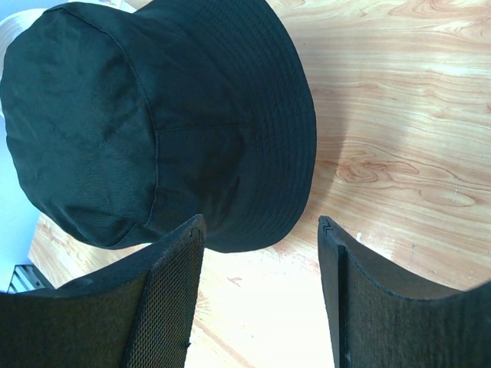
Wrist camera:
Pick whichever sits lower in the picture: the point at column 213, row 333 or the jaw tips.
In the picture, the point at column 213, row 333 appears lower than the jaw tips.
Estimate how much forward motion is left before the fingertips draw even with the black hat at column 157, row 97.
8 cm more.
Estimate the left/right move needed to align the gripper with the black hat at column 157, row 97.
About 6 cm left, I think.
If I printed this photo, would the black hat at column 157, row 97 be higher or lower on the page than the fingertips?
In the photo, the black hat at column 157, row 97 appears higher than the fingertips.
